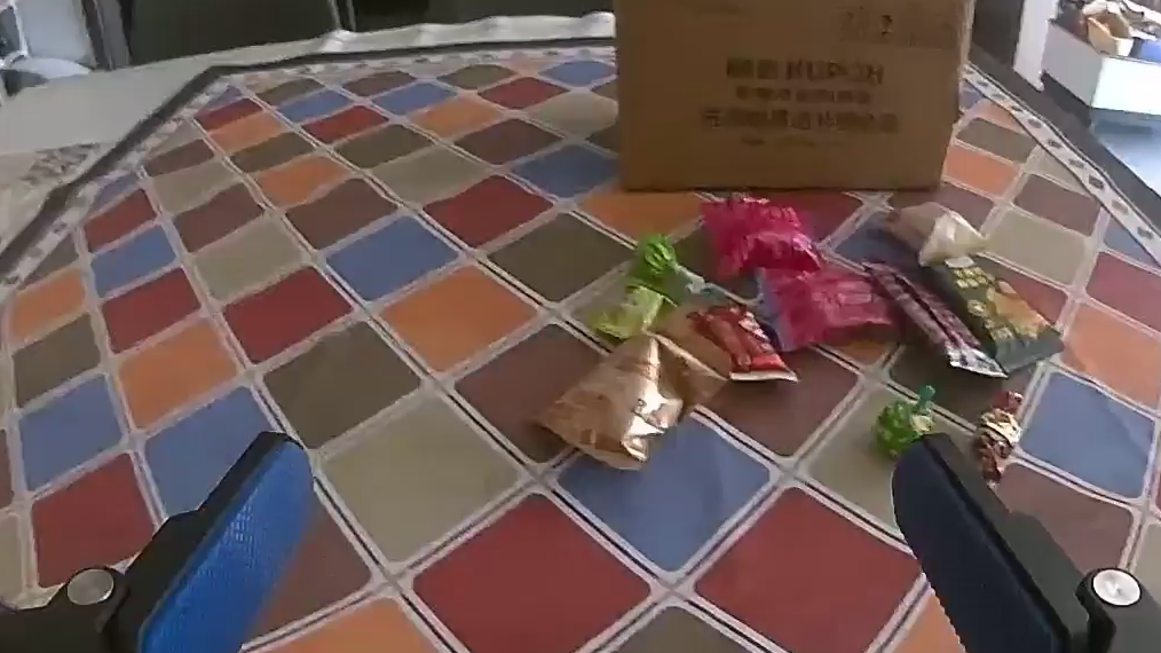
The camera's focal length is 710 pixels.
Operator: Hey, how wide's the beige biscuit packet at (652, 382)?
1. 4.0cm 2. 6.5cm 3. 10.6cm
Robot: 1. 4.0cm
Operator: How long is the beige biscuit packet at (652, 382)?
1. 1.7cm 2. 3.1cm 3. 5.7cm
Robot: 3. 5.7cm
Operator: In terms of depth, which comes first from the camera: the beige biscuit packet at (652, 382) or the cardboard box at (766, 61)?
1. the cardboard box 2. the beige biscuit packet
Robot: 2. the beige biscuit packet
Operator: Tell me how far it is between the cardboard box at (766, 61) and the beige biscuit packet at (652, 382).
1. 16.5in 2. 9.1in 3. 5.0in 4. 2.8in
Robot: 2. 9.1in
